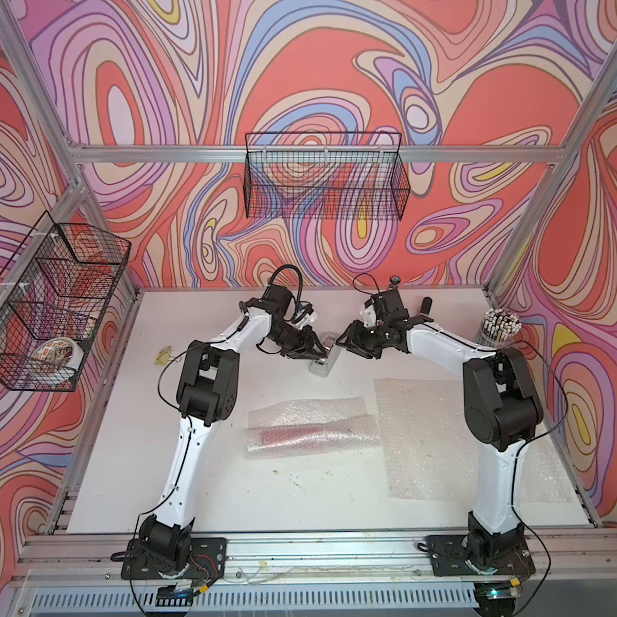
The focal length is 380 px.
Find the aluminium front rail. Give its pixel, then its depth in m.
(385, 577), 0.734 m
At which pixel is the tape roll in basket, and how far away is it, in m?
(65, 351), 0.730 m
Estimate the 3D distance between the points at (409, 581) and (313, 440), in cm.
31.9
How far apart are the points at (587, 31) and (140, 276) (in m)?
1.256
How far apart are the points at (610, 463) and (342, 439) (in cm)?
57.1
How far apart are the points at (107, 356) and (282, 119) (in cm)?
81.4
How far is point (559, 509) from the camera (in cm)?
81.1
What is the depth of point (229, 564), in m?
0.755
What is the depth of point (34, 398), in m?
0.812
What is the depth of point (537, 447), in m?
0.889
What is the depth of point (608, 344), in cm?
79.6
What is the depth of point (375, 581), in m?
0.727
